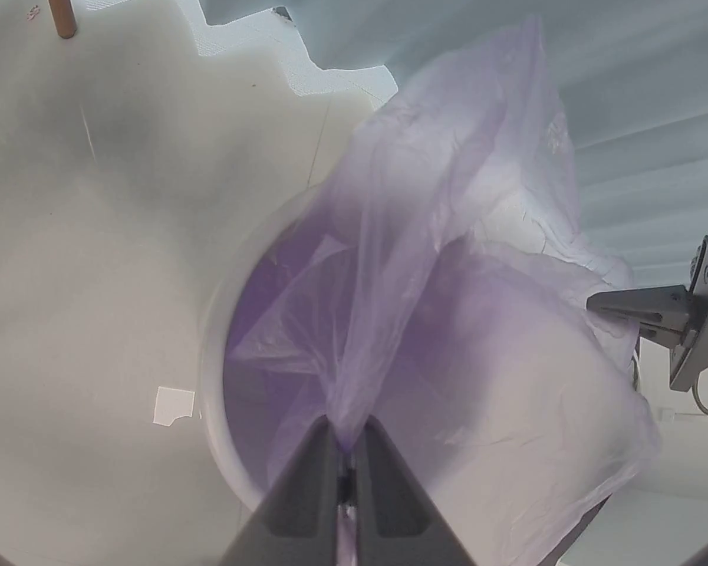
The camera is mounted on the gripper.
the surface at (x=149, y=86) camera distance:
11.3 inches.
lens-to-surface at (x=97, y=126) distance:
10.1 inches.
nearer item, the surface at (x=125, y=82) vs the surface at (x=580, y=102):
The surface at (x=125, y=82).
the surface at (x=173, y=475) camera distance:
11.4 inches.
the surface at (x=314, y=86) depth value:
16.8 inches.
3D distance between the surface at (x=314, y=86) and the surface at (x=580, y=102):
17.9 inches.
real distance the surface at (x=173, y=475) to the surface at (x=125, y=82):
18.9 inches.
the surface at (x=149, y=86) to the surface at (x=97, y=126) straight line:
3.3 inches.
